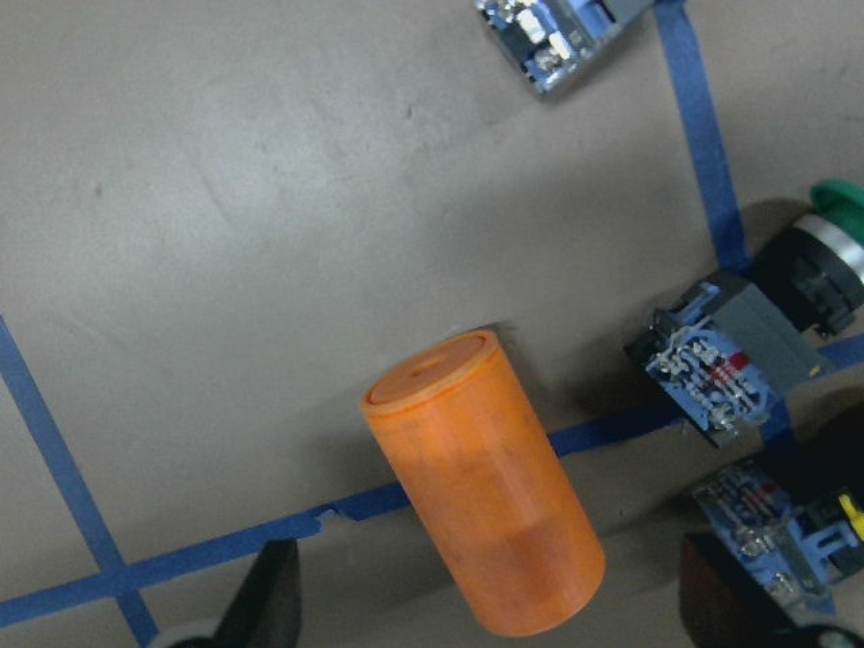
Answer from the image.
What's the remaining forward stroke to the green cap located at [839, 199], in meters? 0.026 meters
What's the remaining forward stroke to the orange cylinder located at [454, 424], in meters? 0.011 meters
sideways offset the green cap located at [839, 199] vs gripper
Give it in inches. 3.9 inches to the right
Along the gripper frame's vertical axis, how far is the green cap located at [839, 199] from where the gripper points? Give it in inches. 3.6 inches up
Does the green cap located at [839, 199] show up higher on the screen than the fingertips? yes
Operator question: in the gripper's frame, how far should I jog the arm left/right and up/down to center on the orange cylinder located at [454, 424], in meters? 0.008 meters to the left, 0.030 meters up
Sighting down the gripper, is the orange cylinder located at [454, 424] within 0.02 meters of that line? no
